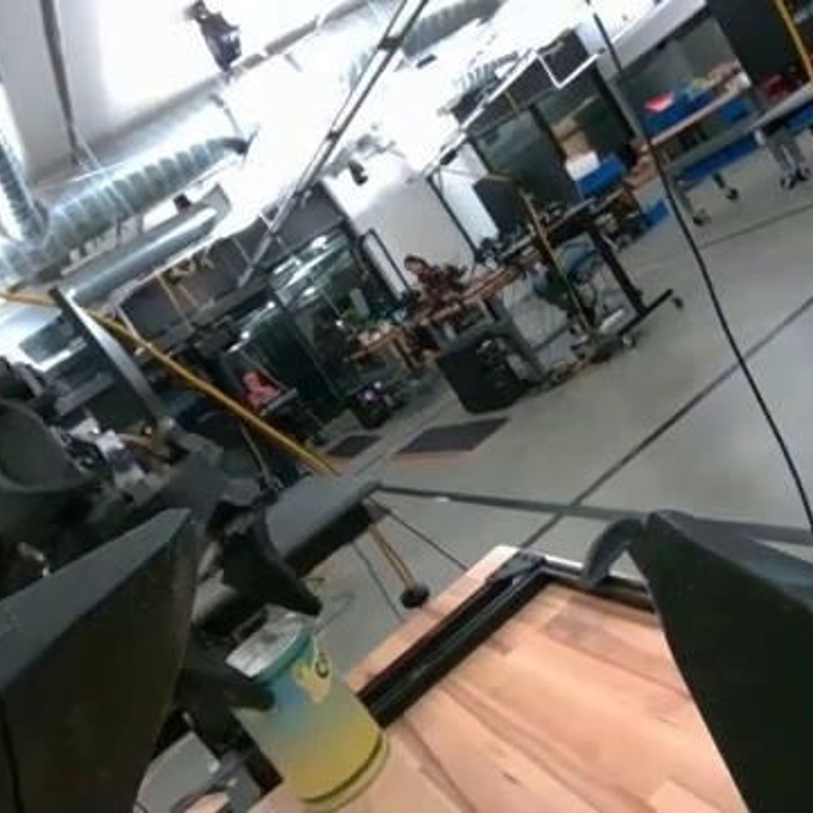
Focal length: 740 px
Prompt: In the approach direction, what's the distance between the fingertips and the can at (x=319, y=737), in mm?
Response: Around 238 millimeters

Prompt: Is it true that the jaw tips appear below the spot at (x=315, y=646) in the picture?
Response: No

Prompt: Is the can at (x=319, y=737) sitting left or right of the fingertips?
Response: Left

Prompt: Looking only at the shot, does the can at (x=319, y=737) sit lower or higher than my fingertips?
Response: Lower

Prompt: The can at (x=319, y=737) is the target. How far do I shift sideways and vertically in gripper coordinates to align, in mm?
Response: Left by 36 millimeters, then down by 272 millimeters

